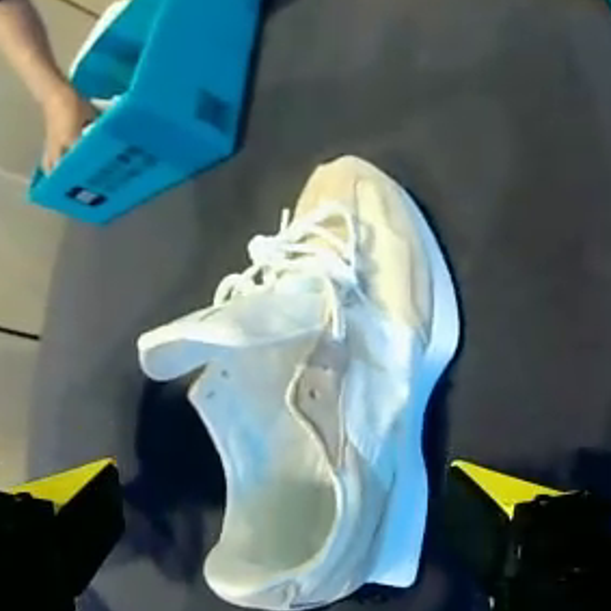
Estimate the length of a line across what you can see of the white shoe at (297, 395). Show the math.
Actual size: about 15.2 cm
Endpoints: (206, 423), (456, 347)
Size in pixels = sqrt((456 - 206)^2 + (423 - 347)^2) = 261 px
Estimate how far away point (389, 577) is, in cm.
23.3
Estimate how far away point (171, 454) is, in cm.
43.9
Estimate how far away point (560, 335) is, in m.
0.221
